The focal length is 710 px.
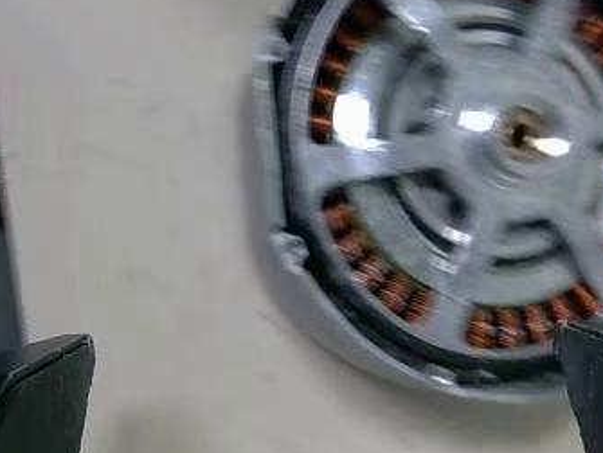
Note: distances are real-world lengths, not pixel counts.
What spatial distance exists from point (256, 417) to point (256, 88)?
64 mm

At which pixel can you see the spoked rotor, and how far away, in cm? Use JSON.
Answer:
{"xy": [495, 130], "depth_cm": 13.6}

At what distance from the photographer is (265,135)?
0.135 m

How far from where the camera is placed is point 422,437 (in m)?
0.148

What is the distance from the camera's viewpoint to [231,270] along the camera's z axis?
14.2cm

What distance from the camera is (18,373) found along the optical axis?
77 mm

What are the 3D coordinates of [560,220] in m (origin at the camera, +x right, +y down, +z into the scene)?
(0.048, -0.001, 0.136)

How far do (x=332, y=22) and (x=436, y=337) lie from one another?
60 mm

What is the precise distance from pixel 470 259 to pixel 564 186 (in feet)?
0.077

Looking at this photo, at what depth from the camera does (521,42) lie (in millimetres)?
139

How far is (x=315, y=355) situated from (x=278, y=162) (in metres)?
0.041

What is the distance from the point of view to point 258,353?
14.2 cm

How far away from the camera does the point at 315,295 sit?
0.130m

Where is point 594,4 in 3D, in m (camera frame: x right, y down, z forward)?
(0.056, -0.042, 0.143)

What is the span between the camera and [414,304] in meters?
0.131
